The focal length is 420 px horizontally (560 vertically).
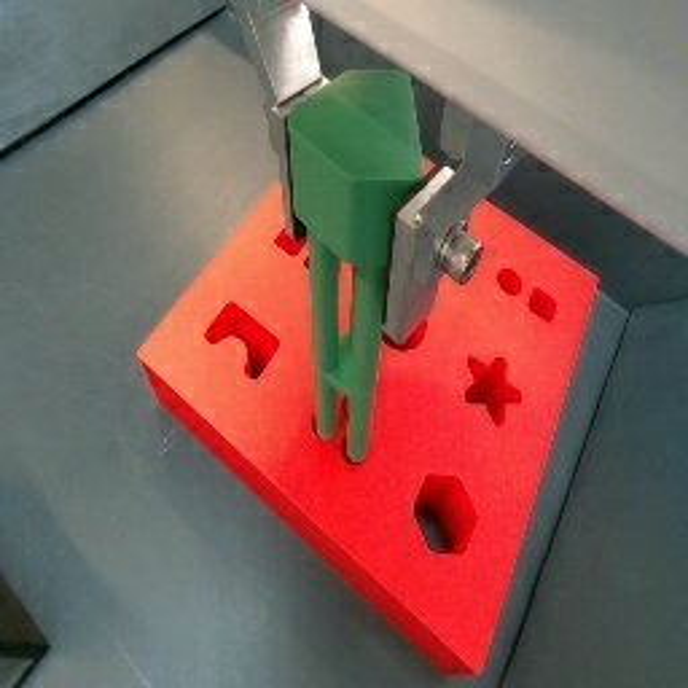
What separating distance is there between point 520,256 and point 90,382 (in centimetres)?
31.8

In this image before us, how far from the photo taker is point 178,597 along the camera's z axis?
0.25m

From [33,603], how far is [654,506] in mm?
368

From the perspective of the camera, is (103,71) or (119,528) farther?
(103,71)

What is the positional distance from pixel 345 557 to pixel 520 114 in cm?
19.6

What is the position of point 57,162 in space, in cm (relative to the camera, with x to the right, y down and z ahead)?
(-24.8, -12.1, 37.0)

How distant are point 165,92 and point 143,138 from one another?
53mm

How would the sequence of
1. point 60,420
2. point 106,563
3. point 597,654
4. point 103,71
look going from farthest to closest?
point 103,71, point 60,420, point 106,563, point 597,654

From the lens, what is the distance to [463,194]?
0.357ft

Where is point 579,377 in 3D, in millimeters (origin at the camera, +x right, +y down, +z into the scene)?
(193, 20, 331)

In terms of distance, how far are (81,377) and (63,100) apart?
0.733ft

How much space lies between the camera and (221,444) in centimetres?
25.2

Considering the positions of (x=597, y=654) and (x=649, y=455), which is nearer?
(x=597, y=654)

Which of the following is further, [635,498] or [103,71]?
[103,71]

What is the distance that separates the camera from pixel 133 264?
1.101 ft

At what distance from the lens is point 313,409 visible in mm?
247

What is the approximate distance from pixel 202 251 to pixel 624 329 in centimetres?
36.0

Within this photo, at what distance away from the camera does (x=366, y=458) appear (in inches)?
9.38

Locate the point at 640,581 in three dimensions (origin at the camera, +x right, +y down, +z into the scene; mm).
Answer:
(168, 99, 229)

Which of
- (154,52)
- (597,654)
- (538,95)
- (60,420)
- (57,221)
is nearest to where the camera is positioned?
(538,95)

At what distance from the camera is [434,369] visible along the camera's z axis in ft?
0.87

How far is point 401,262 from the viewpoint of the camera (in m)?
0.12

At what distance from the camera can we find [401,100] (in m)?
0.13
